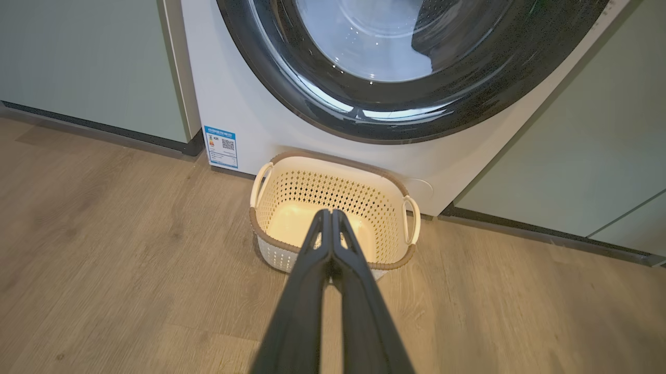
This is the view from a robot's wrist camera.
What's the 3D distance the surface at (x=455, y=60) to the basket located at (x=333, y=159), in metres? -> 0.284 metres
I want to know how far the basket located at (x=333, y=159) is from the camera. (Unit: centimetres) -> 54.7 centimetres
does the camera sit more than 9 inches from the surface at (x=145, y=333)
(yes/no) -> yes
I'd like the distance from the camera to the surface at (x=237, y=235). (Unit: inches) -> 21.5 inches
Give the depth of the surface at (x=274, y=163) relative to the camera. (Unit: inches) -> 19.9 inches
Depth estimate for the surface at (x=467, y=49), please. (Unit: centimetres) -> 35.0 centimetres
